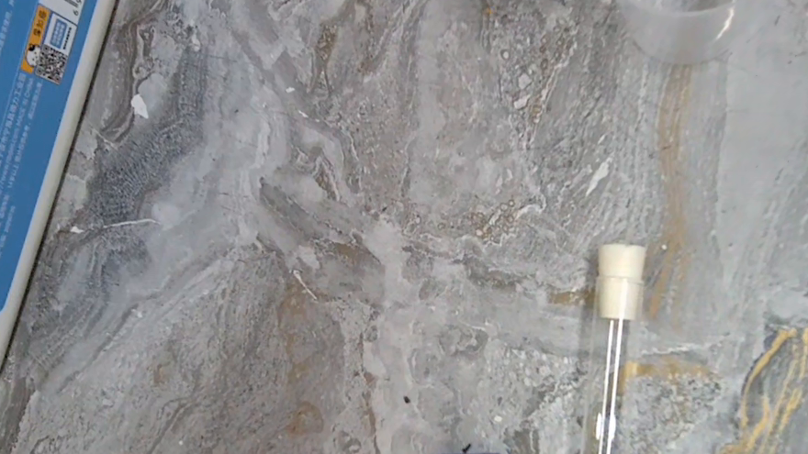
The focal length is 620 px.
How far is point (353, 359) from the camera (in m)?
0.24
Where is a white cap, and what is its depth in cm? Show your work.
Pixel: (621, 256)
Edges: (616, 318), (622, 244)
Size in the image = sqrt((622 - 616)^2 + (318 - 244)^2) = 74 px
True size: about 2.2 cm
Depth = focal length * true size / size in the image = 620 * 2.2 / 74 = 18.4 cm
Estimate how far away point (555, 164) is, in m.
0.22
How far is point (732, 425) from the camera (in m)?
0.19
